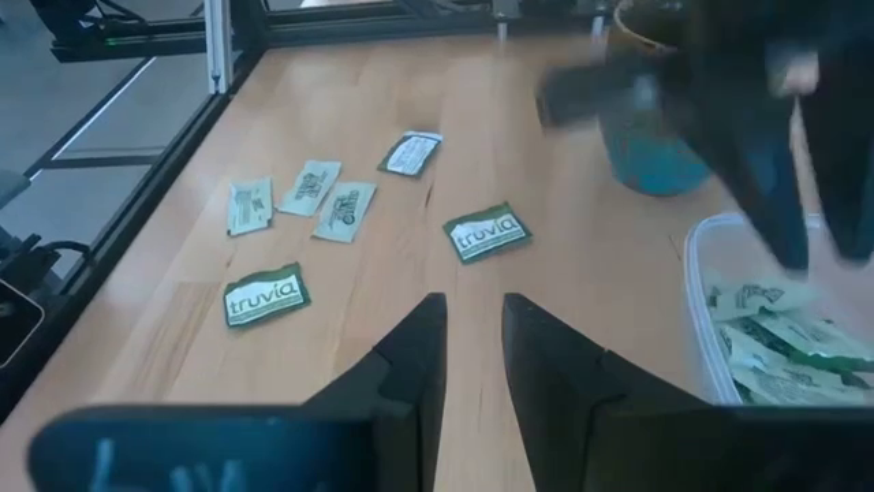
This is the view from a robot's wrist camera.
To bring the tool in line with the green packet located at [268, 293], nudge it left.
In the pointing direction, the distance still to close between the jaws and the green packet located at [268, 293] is 16.2 centimeters.
